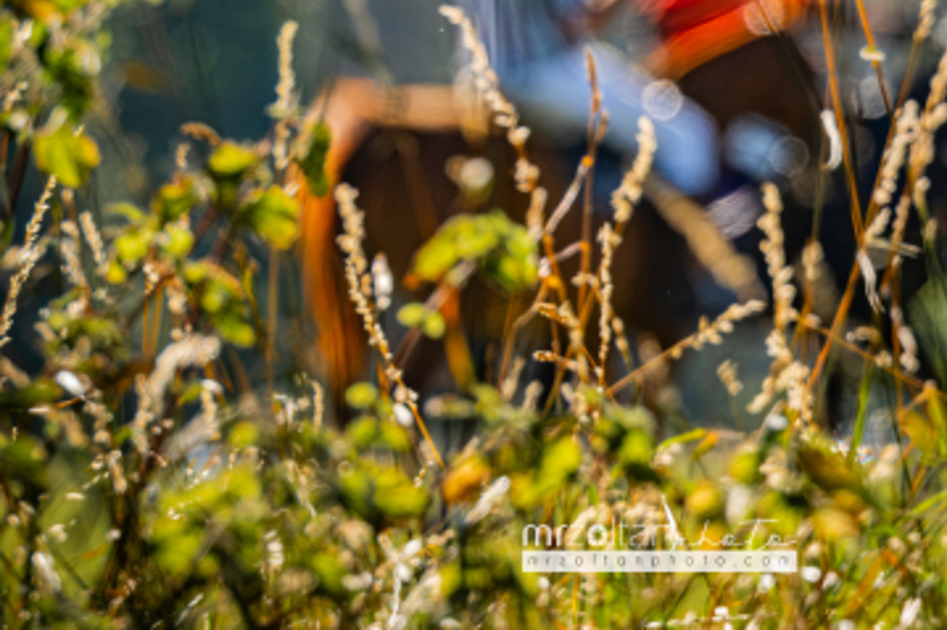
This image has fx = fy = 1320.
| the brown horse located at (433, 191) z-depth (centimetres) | 339 |
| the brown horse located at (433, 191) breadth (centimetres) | 67 |
